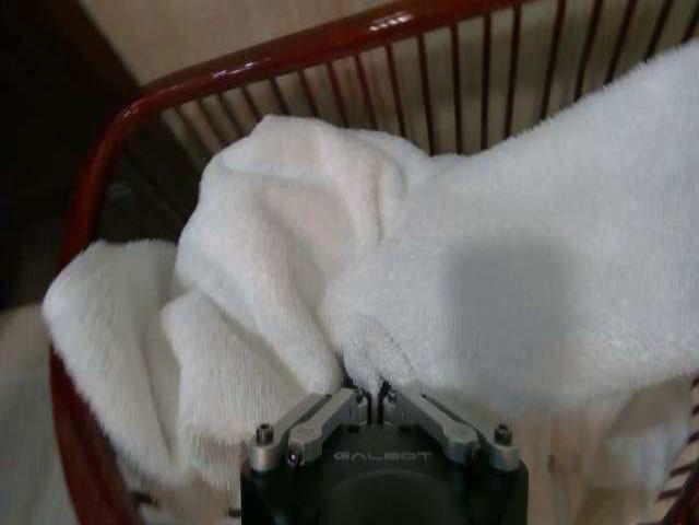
Report the depth value at the surface at (72, 412). Measure in cm. No need to be exact. 16 centimetres
Report the depth value at the surface at (94, 276). Measure in cm. No need to be exact. 18 centimetres
Estimate how far from the lens the surface at (81, 272) is. Measure in cm. No need to be exact. 18 centimetres
Give me the depth of the surface at (79, 281). Measure in cm. No need to be exact. 17 centimetres
